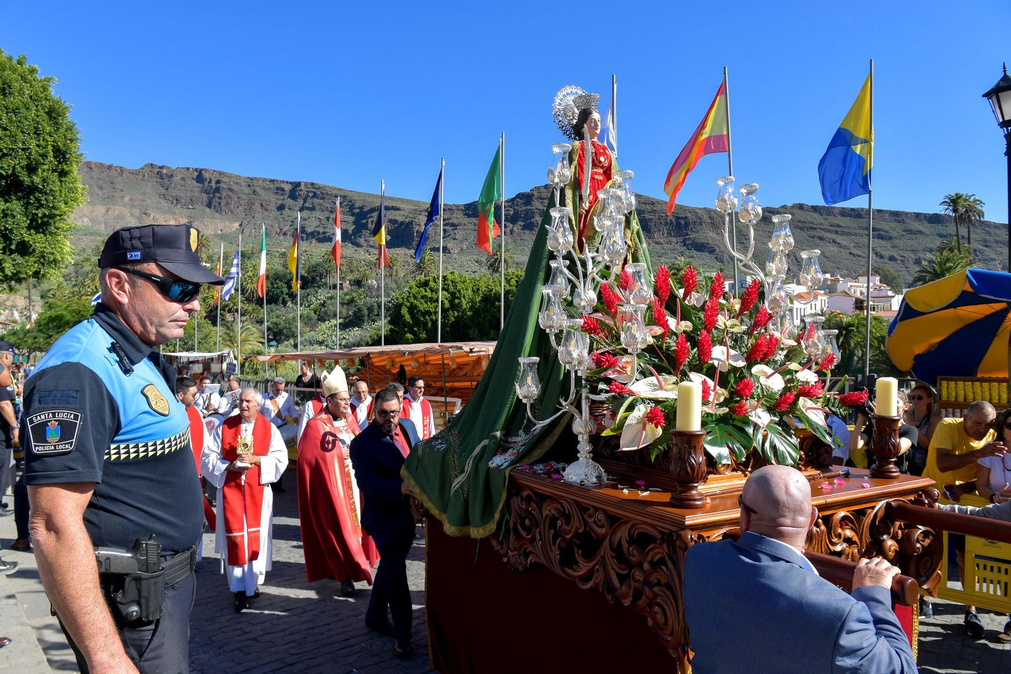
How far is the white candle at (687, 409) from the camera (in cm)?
234.4
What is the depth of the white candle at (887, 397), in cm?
318.9
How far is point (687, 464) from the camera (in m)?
2.355
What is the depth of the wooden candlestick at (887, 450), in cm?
315.4
